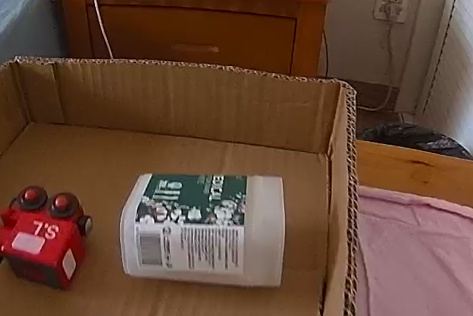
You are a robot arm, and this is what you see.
### Given the cardboard box at [80, 127], is the white bottle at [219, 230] left or right of it in the image?
right

### is a 10 cm opening between the fingers wide enough for the white bottle?
yes

### To reach the white bottle, which is stationary, would the cardboard box at [80, 127] move closer to the camera or farther from the camera?
closer

### To get to the white bottle, does the cardboard box at [80, 127] need to travel up or down in the frame?
down

